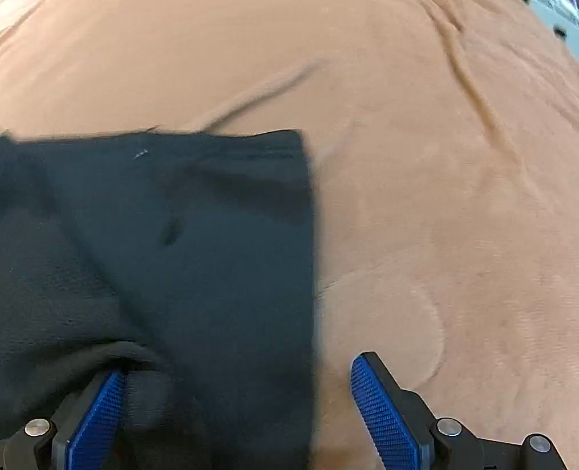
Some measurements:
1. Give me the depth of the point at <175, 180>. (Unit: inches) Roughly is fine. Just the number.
6
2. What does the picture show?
A gripper with blue pads is held over dark cloth lying on a wrinkled tan fabric surface.
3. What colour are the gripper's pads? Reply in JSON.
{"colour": "blue"}
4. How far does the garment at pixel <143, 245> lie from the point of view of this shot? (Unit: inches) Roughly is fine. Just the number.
6
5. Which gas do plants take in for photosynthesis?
Carbon dioxide
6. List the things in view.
Dark cloth, tan fabric, gripper fingers
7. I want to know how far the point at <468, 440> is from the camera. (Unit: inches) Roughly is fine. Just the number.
3
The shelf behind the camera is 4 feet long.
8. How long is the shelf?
4 feet
